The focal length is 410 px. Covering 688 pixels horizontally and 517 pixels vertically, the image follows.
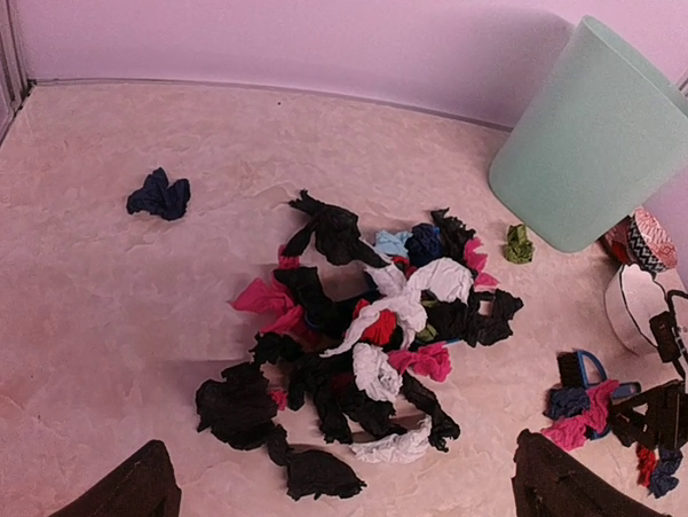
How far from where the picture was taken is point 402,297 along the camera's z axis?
0.29 m

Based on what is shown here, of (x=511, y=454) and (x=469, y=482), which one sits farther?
(x=511, y=454)

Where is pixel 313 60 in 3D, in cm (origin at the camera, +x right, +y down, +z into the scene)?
(-4.2, -27.4, 51.4)

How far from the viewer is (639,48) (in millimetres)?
529

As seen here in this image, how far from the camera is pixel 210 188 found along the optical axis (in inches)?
15.42

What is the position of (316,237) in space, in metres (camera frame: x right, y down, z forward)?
(-0.025, -0.019, 0.368)

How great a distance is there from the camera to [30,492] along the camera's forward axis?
0.20 m

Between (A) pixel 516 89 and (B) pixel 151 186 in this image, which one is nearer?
(B) pixel 151 186

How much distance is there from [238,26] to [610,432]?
67.2 cm

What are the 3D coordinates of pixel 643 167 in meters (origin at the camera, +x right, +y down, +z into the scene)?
(0.334, -0.102, 0.357)

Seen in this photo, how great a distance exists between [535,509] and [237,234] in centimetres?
33.7

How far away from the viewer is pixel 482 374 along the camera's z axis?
367 millimetres

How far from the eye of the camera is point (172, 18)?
41.3 centimetres

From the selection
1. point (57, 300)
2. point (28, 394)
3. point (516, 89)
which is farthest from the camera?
point (516, 89)

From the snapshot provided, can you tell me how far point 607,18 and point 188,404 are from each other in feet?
2.52

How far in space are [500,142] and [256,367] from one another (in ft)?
1.74

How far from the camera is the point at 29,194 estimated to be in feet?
1.05

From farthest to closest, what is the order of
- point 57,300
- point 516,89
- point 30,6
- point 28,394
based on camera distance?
point 516,89 > point 30,6 > point 57,300 > point 28,394

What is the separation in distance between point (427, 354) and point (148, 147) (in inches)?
13.92

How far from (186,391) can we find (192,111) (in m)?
0.33

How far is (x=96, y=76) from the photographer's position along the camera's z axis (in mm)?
451

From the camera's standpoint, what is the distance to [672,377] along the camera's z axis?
17.95 inches
